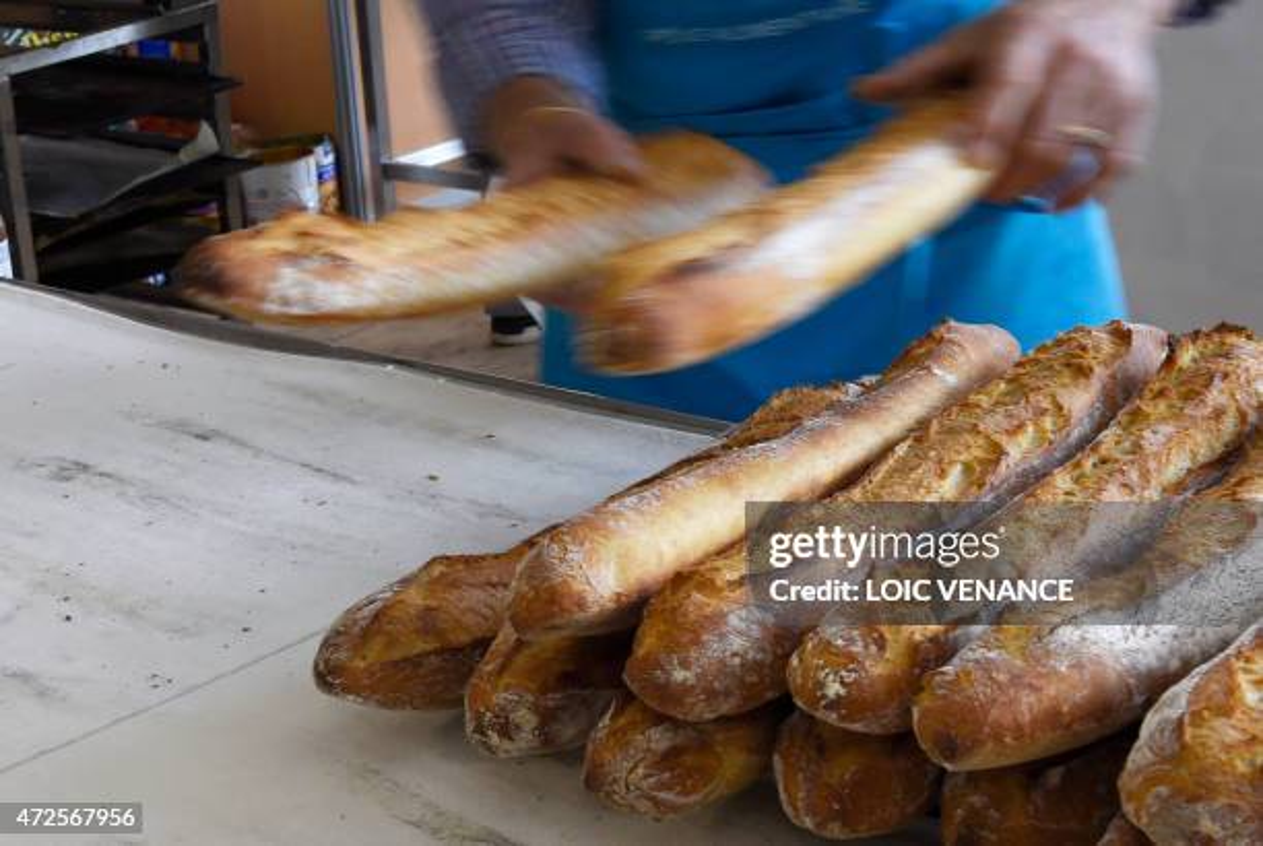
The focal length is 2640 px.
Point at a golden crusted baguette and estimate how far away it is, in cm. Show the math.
Pixel: (463, 244)
Endpoints: (186, 298), (764, 178)
Apparent size = sqrt((764 - 186)^2 + (298 - 178)^2) = 590 px
True size ≈ 42.0 cm
Depth = focal length * true size / apparent size = 2640 * 42.0 / 590 = 187.9 cm
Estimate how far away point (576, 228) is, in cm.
189.9
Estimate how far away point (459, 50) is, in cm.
230.1
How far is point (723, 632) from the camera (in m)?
1.756
